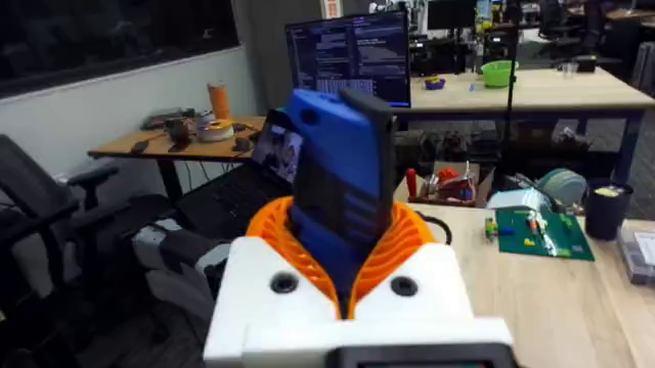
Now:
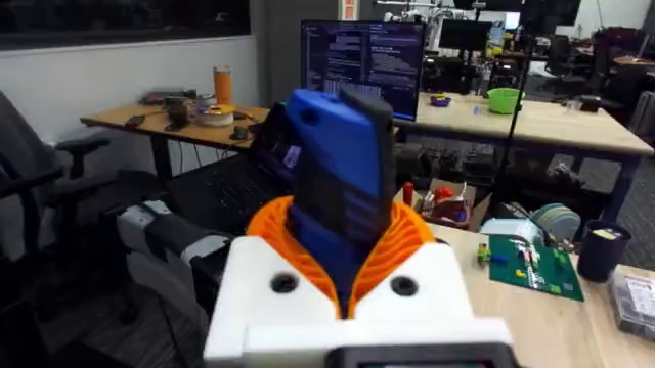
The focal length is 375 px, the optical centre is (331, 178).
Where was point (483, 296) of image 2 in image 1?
[494, 268]
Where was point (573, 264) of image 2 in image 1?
[581, 226]
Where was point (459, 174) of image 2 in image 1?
[463, 153]
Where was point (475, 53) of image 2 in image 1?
[465, 30]
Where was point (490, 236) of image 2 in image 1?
[496, 210]
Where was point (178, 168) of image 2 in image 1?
[187, 186]
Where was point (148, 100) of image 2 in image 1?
[149, 125]
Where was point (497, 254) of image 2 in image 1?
[504, 226]
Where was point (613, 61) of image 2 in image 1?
[606, 17]
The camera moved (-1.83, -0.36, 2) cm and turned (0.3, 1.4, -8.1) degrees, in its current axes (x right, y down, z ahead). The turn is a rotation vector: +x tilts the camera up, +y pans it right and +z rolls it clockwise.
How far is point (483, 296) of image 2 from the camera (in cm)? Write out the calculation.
Same point in image 1: (494, 268)
Lens distortion: small
Corrected for the turn = (494, 268) rotated by (-0.3, -1.4, 8.1) degrees = (469, 290)
Shift in x = 469 - 483 = -14 px
Pixels from centre = 469 - 331 = 138 px
Depth = (focal length * move right - pixels from centre * move ahead) / shift = (375 * (-1.83) - 138 * 2) / (-14) = (-686.25 - 276) / (-14) = -962.25 / (-14) = 68.7 cm
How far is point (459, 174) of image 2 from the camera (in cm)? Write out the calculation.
Same point in image 1: (463, 153)
Lens distortion: small
Corrected for the turn = (463, 153) rotated by (-0.3, -1.4, 8.1) degrees = (455, 173)
Shift in x = 455 - 459 = -4 px, too small to triangulate
Depth by eye ~ 264.0 cm
